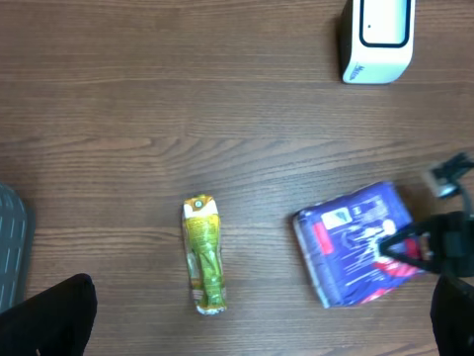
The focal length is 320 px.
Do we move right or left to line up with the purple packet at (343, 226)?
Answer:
right
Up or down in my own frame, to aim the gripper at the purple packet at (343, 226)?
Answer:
down
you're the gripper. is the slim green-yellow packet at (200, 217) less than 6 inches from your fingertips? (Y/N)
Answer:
N
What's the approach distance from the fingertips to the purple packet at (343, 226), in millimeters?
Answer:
254
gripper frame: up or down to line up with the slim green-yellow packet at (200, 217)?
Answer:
down
